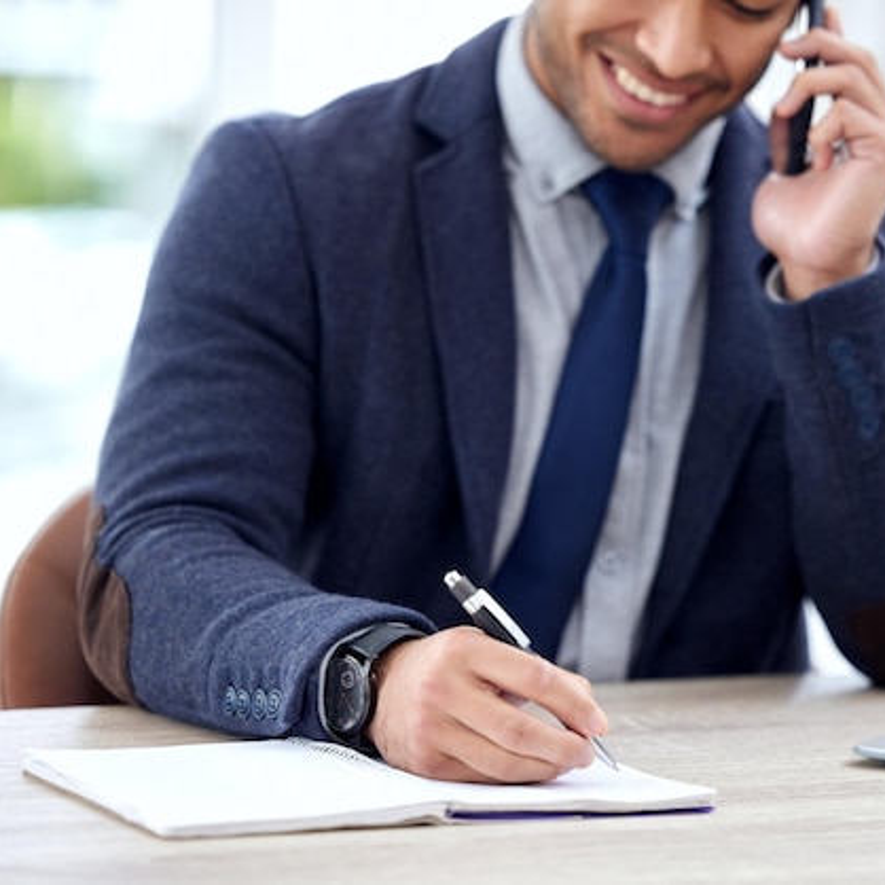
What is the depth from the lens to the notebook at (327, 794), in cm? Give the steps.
Edge pixels: (113, 815), (714, 789)
True size across the line of sight ≈ 29.8 cm
Size in pixels = sqrt((714 - 113)^2 + (815 - 789)^2) = 602 px
Focal length ≈ 3180 px
Depth = focal length * true size / size in pixels = 3180 * 29.8 / 602 = 157.4 cm
